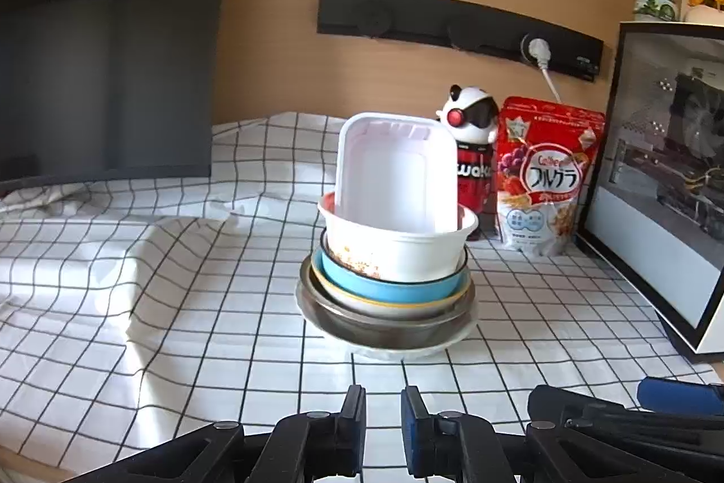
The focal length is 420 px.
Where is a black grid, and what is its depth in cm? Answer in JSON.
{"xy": [102, 320], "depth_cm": 38.9}
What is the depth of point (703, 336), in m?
0.403
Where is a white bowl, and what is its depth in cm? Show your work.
Position in the image: (371, 251)
Opposite edges: (326, 233), (463, 248)
Size in the image = sqrt((463 - 326)^2 + (248 - 233)^2) = 138 px
Physical size: about 11.9 cm
Depth = focal length * physical size / size in the image = 420 * 11.9 / 138 = 36.2 cm
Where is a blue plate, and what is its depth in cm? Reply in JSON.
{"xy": [374, 289], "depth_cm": 35.0}
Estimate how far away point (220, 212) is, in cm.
61.7
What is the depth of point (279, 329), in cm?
42.3
